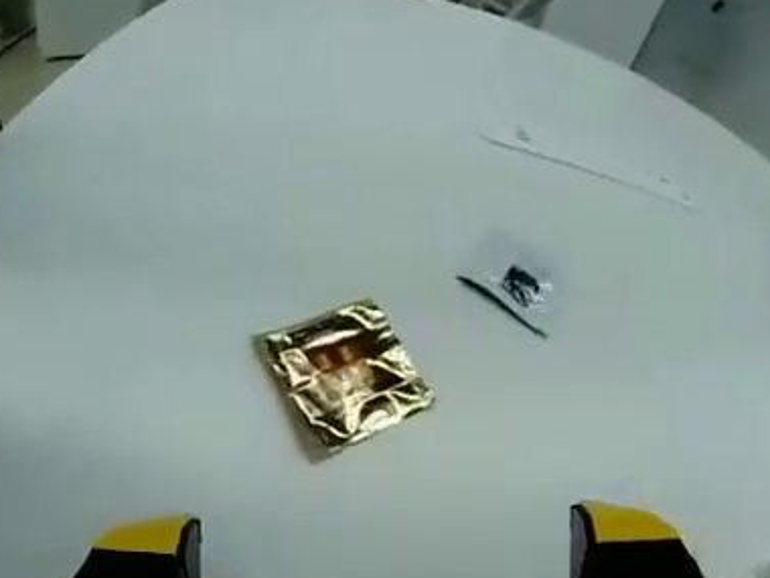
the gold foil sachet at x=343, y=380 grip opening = 60 millimetres.
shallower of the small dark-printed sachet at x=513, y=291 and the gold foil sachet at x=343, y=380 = The gold foil sachet.
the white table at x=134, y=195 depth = 229 millimetres.
